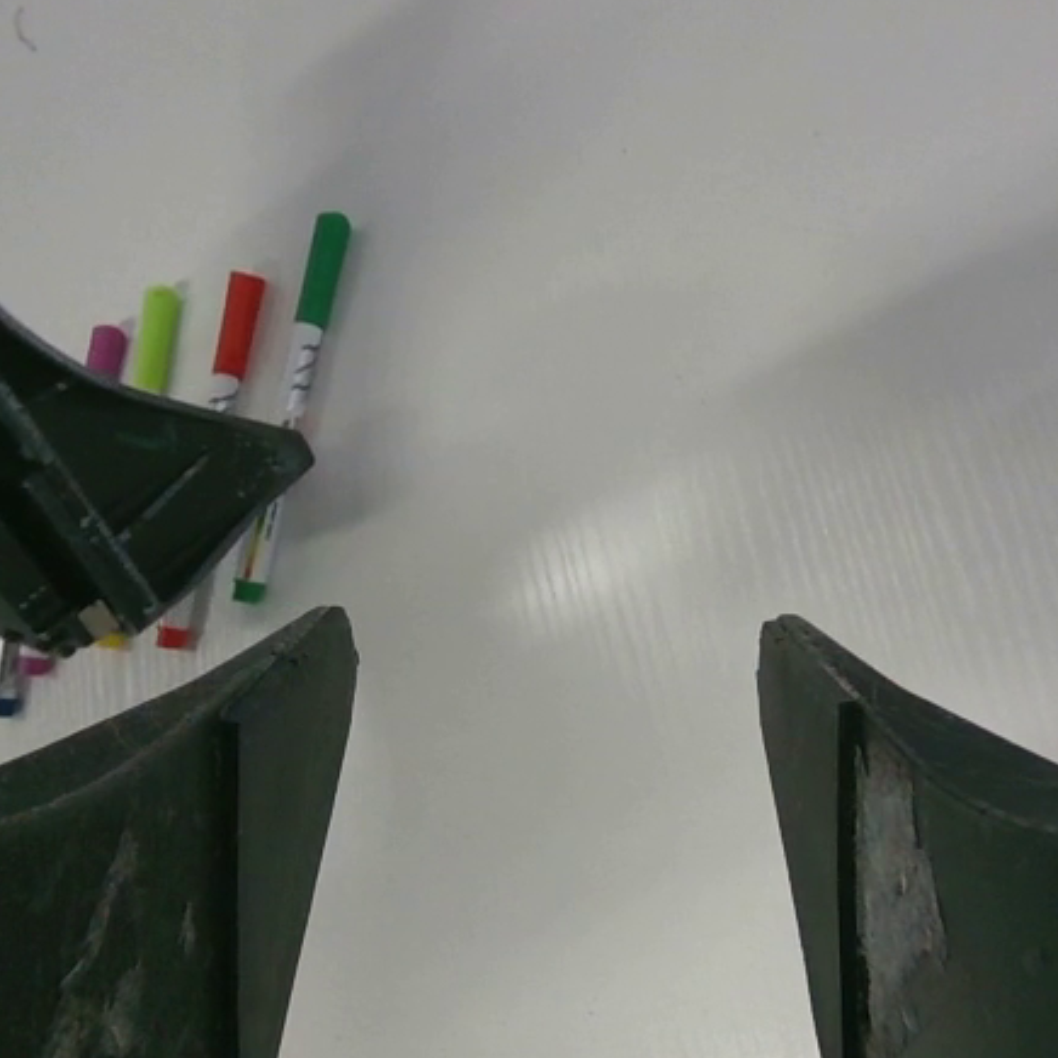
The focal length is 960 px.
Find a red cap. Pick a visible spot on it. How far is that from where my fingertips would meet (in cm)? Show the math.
Where the fingertips would meet: pixel (573, 625), depth ≈ 14.9 cm
Red cap: pixel (243, 294), depth ≈ 35.0 cm
Ahead = object depth - fingertip depth = 35.0 - 14.9 = 20.1 cm
Right of the fingertips ≈ -12.6 cm
Down from the fingertips ≈ -9.9 cm
Total distance = √(ahead² + right² + down²) = √(20.1² + (-12.6)² + (-9.9)²) = 25.7 cm
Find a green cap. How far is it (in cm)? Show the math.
Location: (328, 239)
Edge pixels: (311, 323), (336, 212)
Size in the image = √((336 - 311)² + (323 - 212)²) = 114 px
Real size ≈ 4.1 cm
Depth = focal length · real size / size in the image = 960 · 4.1 / 114 = 34.5 cm
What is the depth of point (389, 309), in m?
0.329
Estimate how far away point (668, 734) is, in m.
0.255
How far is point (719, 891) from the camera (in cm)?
24.1
